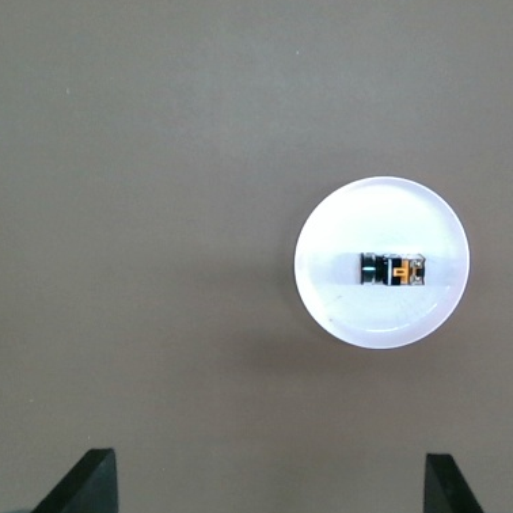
side shift to align with the white plate at (375, 215): Right: 8.4 centimeters
gripper approach distance the white plate at (375, 215): 41.1 centimeters
fingers-to-white plate at (375, 215) vertical offset, tool frame: Up: 7.7 centimeters
